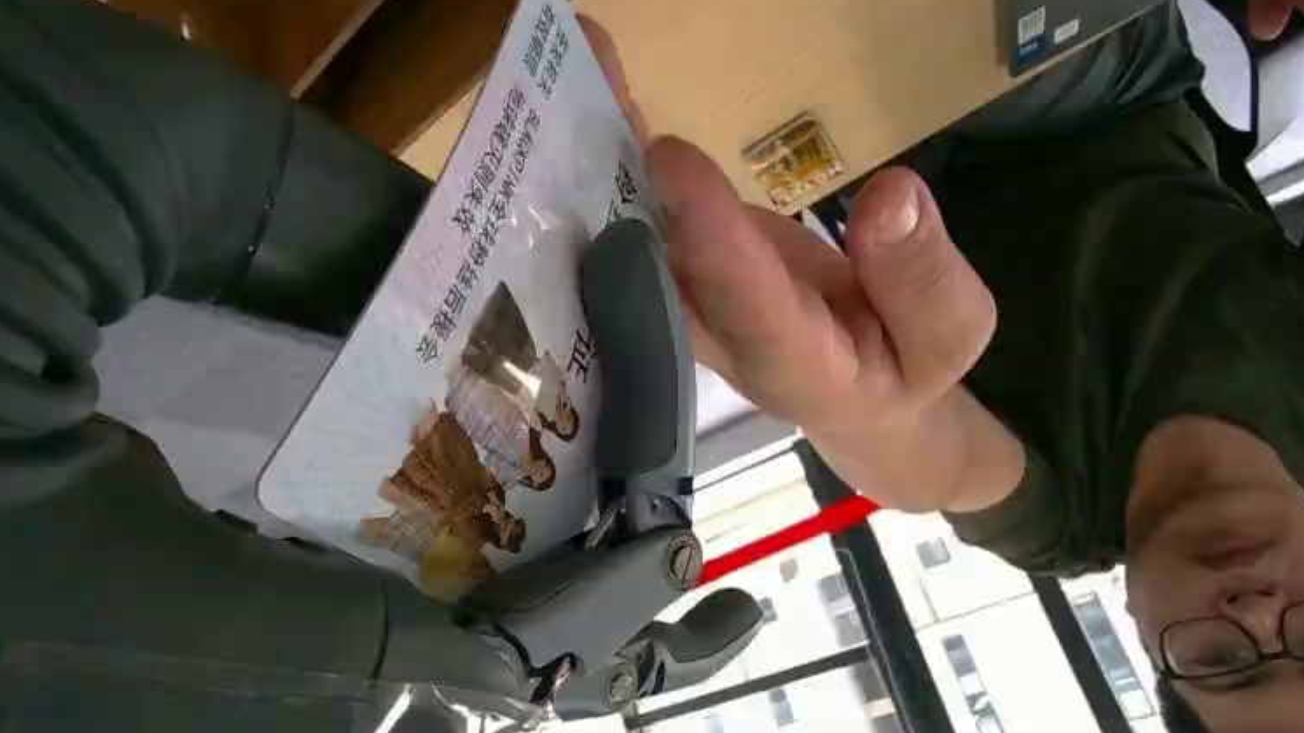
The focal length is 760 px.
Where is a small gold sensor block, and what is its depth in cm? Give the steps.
Location: (792, 158)
Opposite edges: (762, 185), (832, 140)
Size in the image = √((832 - 762)² + (185 - 140)²) = 83 px
Physical size ≈ 5.7 cm
Depth = focal length × physical size / size in the image = 760 × 5.7 / 83 = 52.2 cm
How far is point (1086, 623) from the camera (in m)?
2.759
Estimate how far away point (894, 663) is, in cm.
302.2
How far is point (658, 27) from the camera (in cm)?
39.9
